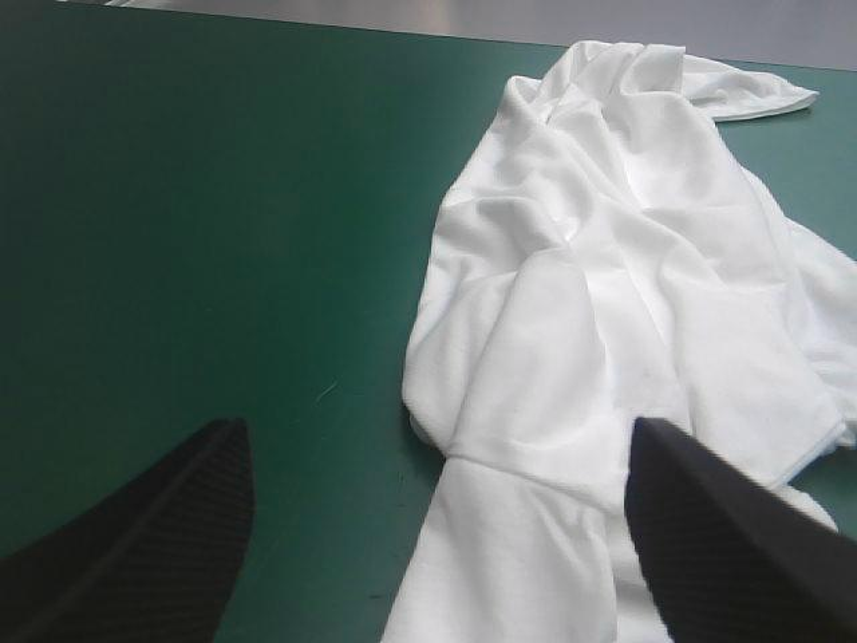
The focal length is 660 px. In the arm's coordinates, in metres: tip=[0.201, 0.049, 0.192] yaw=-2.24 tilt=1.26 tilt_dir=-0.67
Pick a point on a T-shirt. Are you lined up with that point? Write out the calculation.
T-shirt: pixel (603, 308)
Spot straight below the gripper: below the image
Gap right in the image ~ 0.082 m
Gap up in the image ~ 0.162 m
Image right, in the arm's axes = (cos(yaw), sin(yaw)) = (cos(-2.24), sin(-2.24)) = (-0.620, -0.784)
Image up, in the arm's axes = (-sin(yaw), cos(yaw)) = (0.784, -0.620)
Move = gap right * image right + gap up * image up = 0.082 * (-0.620, -0.784) + 0.162 * (0.784, -0.620) = (0.076, -0.165) m
New position = tip + move = (0.201, 0.049) + (0.076, -0.165) = (0.277, -0.116) m
Distance to move = sqrt(0.076**2 + (-0.165)**2) = 0.182 m
Lined up (within 0.02 m)? 0.182 >= 0.02, so no
